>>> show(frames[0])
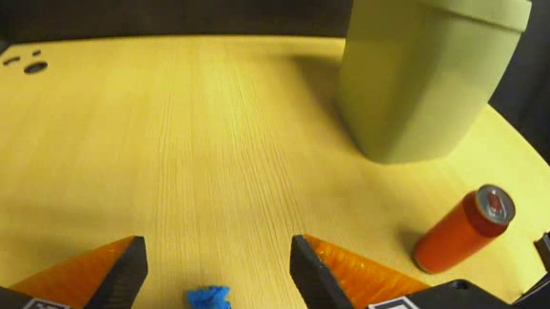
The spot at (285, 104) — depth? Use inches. 18.6 inches
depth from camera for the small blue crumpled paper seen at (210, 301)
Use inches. 9.0 inches
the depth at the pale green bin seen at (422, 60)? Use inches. 11.1 inches
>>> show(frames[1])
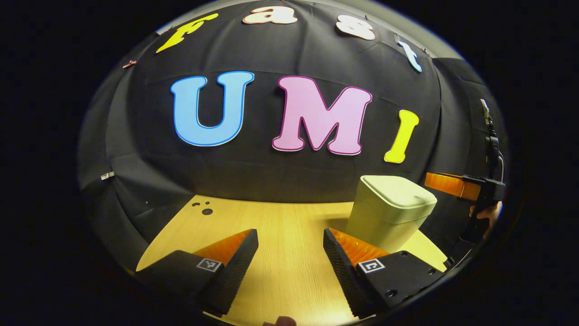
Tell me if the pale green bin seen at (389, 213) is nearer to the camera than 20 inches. yep
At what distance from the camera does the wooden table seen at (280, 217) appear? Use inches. 22.6 inches
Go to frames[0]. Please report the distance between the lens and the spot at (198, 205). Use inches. 12.2 inches
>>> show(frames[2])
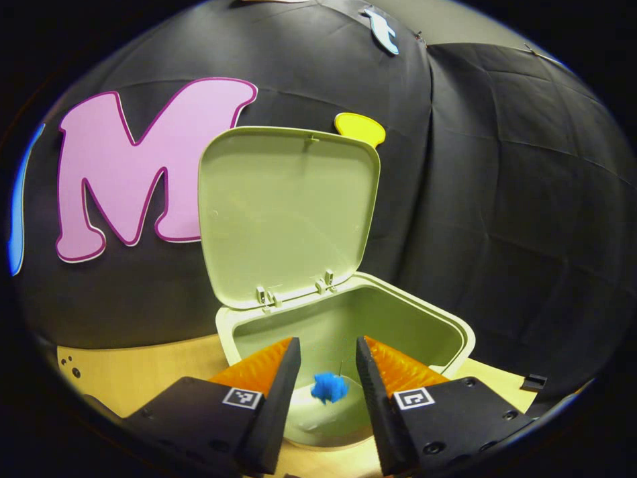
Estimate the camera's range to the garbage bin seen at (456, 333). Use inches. 6.3 inches
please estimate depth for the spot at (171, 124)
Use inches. 8.5 inches
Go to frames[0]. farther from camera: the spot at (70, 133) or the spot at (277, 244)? the spot at (70, 133)
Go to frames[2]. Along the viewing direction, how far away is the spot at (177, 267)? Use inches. 12.2 inches
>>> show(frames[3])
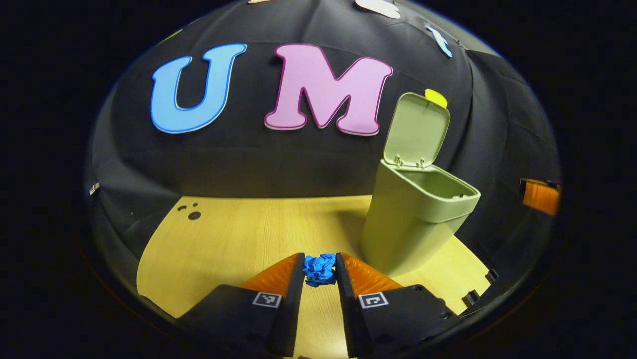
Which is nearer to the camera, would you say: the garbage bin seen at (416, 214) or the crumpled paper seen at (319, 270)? the crumpled paper
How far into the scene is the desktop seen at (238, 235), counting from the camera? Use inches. 16.0 inches
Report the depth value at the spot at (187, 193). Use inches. 18.2 inches
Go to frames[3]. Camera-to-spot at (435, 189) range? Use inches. 14.3 inches
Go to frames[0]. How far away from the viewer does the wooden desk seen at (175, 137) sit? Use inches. 14.8 inches
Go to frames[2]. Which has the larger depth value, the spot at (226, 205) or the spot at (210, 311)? the spot at (210, 311)
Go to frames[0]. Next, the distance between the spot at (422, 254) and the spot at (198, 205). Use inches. 9.6 inches
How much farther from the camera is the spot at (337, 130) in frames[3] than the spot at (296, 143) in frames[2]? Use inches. 10.7 inches
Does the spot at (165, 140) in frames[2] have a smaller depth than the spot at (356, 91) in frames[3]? yep
